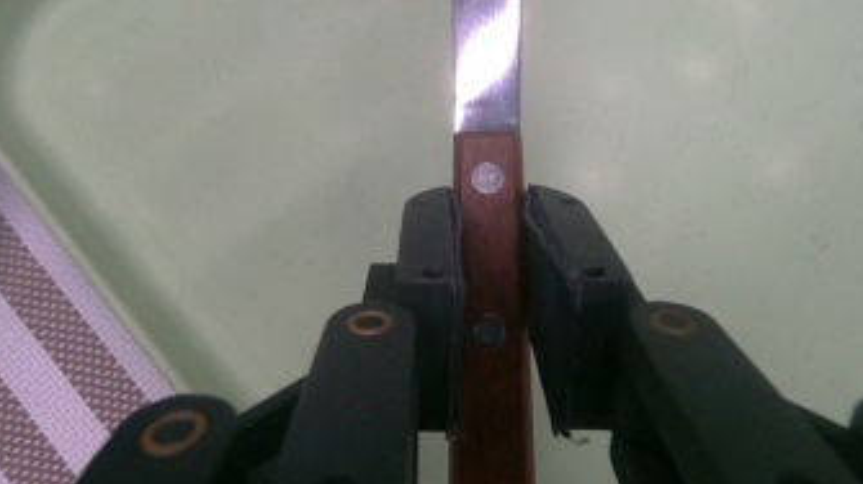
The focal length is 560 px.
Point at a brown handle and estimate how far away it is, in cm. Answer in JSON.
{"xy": [490, 441], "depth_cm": 8.6}
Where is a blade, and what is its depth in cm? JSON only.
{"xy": [480, 55], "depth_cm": 9.7}
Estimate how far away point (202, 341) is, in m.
0.133
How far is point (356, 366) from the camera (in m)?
0.062
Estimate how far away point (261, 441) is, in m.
0.061
